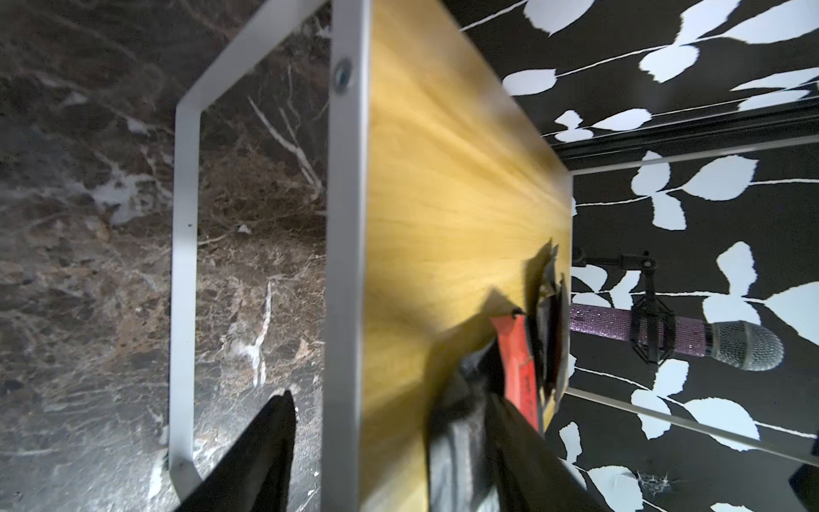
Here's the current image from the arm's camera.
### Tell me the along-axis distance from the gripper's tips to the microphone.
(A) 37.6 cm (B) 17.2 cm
B

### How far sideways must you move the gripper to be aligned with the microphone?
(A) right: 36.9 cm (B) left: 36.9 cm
A

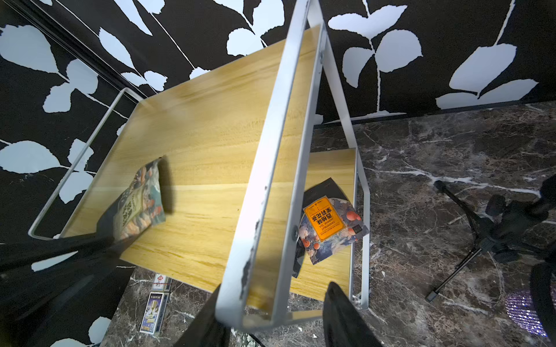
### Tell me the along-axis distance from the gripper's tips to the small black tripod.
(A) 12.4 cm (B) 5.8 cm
A

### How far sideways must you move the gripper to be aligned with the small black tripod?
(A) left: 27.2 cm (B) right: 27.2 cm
B

